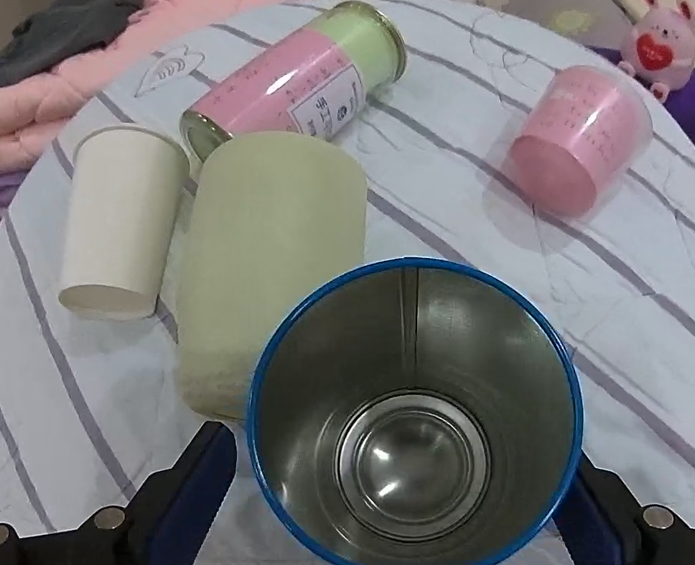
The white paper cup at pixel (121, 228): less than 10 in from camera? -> yep
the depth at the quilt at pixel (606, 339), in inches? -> 7.1 in
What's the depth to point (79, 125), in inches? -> 12.5 in
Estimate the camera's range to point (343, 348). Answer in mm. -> 113 mm
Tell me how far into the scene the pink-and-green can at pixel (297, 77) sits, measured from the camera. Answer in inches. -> 8.3 in
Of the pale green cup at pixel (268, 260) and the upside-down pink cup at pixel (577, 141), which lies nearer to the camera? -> the pale green cup
